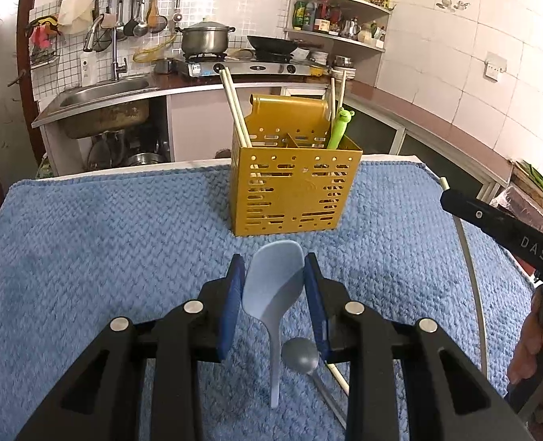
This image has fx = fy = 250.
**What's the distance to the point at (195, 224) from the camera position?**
0.333 metres.

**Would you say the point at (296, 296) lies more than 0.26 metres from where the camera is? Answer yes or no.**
No.

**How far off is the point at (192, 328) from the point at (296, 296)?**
0.063 metres.

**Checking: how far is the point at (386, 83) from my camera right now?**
1.475 metres.

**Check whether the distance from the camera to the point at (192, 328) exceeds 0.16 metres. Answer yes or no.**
No.

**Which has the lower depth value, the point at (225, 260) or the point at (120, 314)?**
The point at (120, 314).

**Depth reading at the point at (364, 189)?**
0.460 metres.

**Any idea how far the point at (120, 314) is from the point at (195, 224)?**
0.162 metres.

